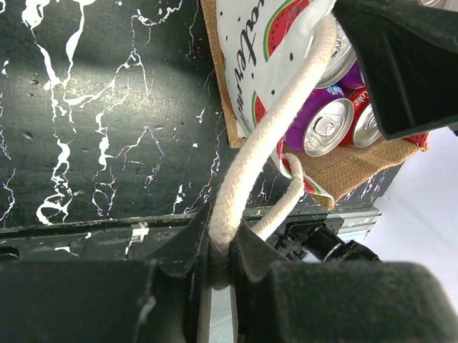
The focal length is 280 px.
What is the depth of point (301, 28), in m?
0.131
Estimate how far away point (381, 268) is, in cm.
3.4
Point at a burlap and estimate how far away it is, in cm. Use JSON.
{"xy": [347, 167], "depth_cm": 25.5}
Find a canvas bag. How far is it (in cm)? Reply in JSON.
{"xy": [260, 38], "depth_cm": 16.8}
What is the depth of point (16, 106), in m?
0.207
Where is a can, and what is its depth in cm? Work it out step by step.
Location: (322, 124)
Edge pixels: (304, 151), (342, 91)
Span in pixels = √((342 - 304)² + (151 - 91)²) = 71 px
Actual span ≈ 5.6 cm
Distance from the camera = focal length × actual span / span in pixels = 280 × 5.6 / 71 = 22.1 cm
